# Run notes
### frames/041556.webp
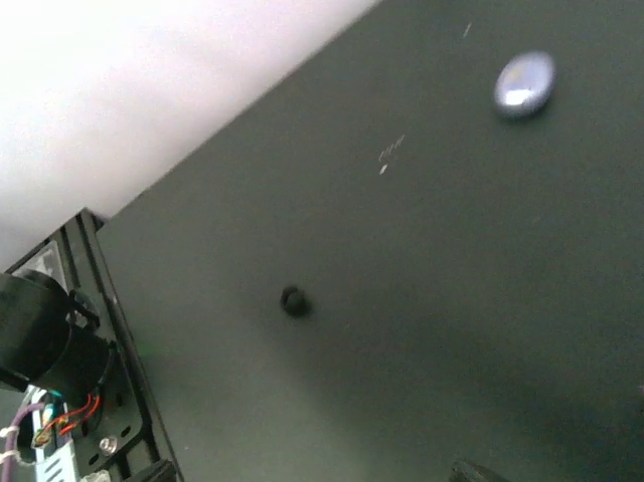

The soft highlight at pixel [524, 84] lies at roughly 0.402 m from the camera.
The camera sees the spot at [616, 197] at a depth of 0.329 m.
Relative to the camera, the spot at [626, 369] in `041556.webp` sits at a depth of 0.264 m.
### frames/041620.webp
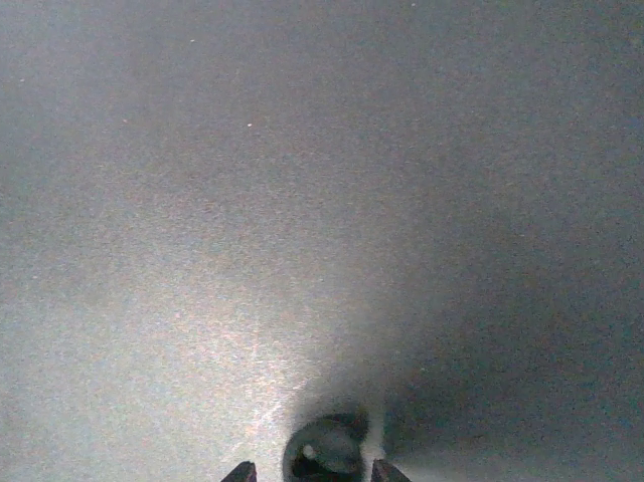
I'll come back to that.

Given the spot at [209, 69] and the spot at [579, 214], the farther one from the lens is the spot at [209, 69].
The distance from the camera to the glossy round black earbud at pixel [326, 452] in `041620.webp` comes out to 0.120 m.
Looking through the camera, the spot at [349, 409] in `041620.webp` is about 0.120 m away.
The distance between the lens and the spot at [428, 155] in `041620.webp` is 0.115 m.
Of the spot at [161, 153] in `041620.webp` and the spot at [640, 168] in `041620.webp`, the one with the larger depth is the spot at [161, 153] in `041620.webp`.
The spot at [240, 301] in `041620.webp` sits 0.128 m from the camera.
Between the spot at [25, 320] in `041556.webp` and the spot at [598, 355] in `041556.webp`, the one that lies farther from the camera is the spot at [25, 320] in `041556.webp`.
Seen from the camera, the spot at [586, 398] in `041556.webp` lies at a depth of 0.262 m.
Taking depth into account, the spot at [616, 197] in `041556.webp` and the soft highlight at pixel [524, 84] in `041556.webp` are 0.137 m apart.
